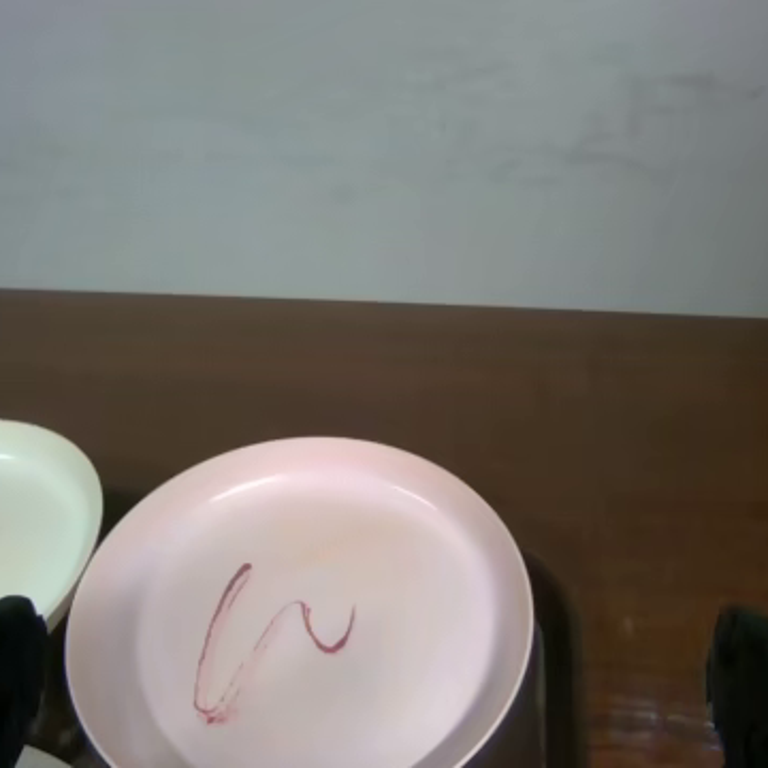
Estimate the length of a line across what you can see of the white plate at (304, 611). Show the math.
Physical size ~ 18.2 cm
Edges: (73, 602), (530, 602)
Apparent size = 530 - 73 = 457 px
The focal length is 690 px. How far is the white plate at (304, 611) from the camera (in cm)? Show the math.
Depth = focal length * physical size / apparent size = 690 * 18.2 / 457 = 27.5 cm
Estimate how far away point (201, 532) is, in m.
0.324
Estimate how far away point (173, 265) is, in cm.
58.4
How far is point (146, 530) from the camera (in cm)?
31.0
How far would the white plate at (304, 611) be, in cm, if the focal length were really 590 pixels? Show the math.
Depth = focal length * physical size / apparent size = 590 * 18.2 / 457 = 23.5 cm
